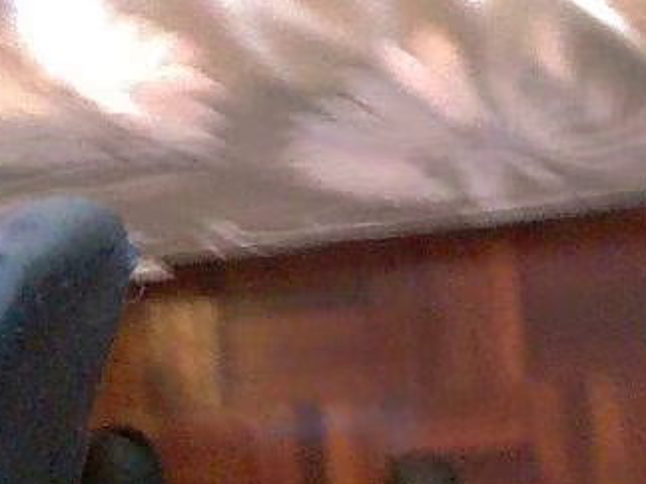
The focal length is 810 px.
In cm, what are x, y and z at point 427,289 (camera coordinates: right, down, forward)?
(9.3, 4.4, 71.4)

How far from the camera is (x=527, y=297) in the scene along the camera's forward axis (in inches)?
27.40

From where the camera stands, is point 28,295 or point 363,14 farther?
point 363,14

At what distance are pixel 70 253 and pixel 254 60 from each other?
0.773 ft

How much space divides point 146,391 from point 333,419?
0.18m

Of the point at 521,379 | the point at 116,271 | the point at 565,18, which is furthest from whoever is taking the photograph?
the point at 521,379

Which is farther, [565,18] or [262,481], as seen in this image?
[262,481]

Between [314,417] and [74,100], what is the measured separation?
45.8 centimetres

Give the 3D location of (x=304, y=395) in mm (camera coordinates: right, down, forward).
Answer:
(-19, 141, 724)

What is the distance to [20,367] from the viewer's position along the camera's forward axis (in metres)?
0.07

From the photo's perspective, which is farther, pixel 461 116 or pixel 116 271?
pixel 461 116

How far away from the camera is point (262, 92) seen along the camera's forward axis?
31.6cm

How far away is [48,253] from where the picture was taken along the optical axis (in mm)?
81

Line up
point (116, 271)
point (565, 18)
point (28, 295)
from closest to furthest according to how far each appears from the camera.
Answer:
point (28, 295)
point (116, 271)
point (565, 18)

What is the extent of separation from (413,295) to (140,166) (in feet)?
1.35

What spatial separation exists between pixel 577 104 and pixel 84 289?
0.26 m

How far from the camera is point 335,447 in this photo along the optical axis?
0.71m

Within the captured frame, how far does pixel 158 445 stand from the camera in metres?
0.74

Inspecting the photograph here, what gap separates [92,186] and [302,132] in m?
0.10

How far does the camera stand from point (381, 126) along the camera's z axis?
0.33 meters

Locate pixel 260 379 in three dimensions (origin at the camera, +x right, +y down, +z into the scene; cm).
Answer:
(-5.9, 12.7, 73.4)

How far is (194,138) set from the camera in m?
0.33

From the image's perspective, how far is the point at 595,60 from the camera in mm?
300
